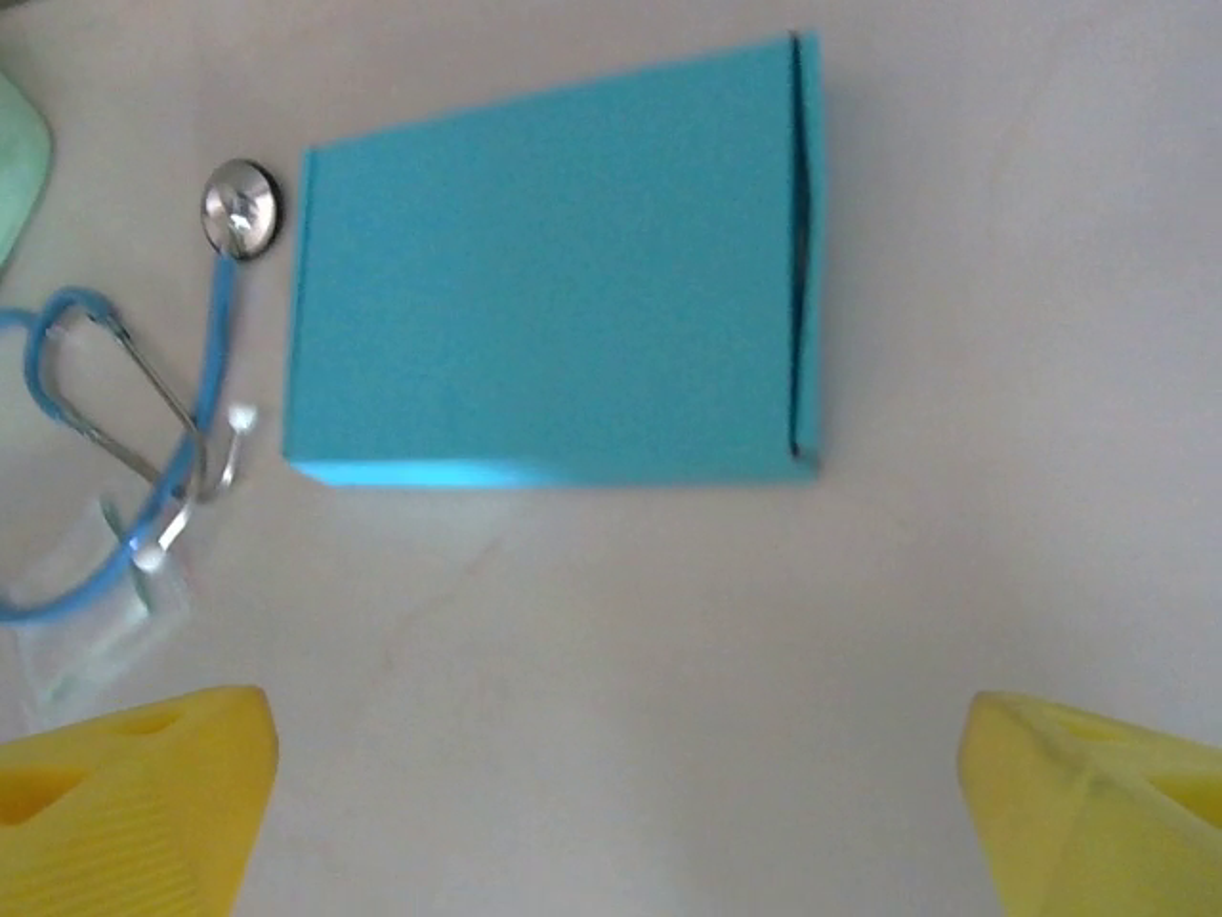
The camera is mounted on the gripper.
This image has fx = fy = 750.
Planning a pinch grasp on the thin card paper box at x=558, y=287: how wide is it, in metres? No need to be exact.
0.13 metres.
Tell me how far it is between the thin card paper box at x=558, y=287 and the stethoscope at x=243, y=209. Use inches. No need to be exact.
7 inches.
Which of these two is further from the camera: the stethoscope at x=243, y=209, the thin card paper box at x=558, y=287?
The stethoscope.
